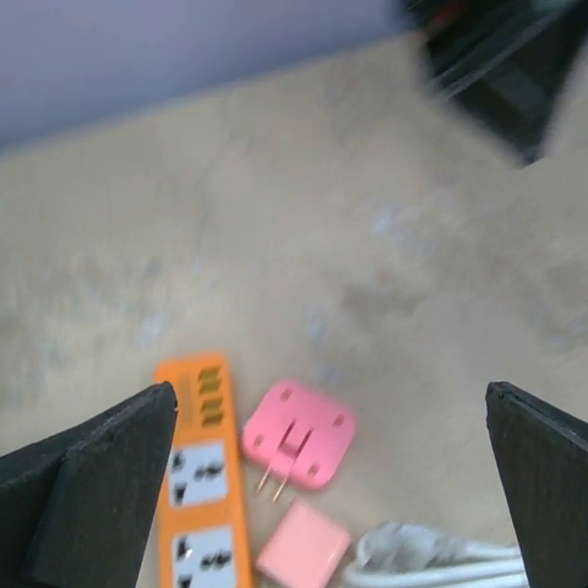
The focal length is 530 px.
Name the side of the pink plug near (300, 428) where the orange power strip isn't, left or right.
right
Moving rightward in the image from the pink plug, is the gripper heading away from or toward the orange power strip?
away from
